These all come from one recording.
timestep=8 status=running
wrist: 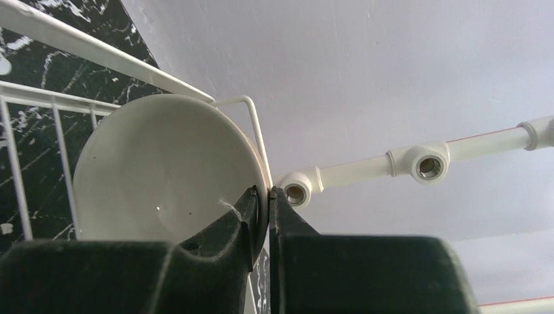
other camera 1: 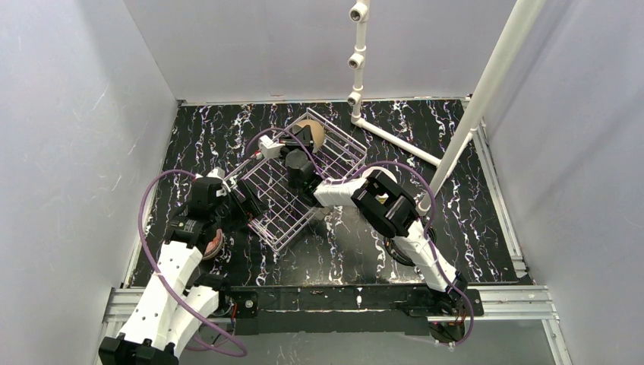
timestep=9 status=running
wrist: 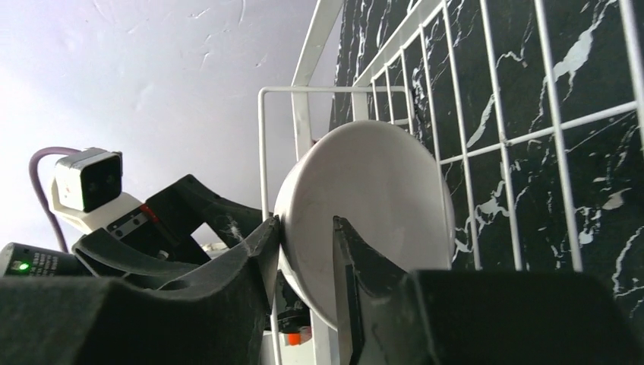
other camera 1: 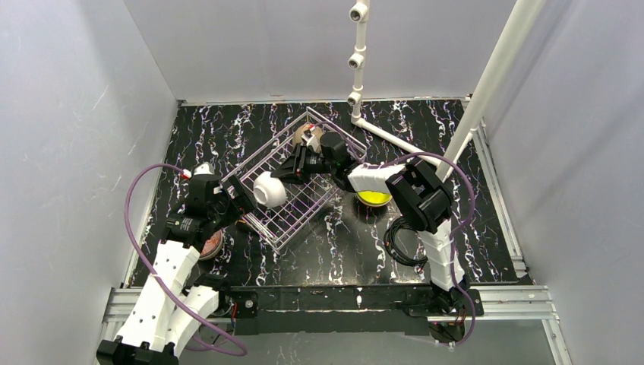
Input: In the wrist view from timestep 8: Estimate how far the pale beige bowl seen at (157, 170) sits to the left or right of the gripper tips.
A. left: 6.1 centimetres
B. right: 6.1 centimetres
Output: A
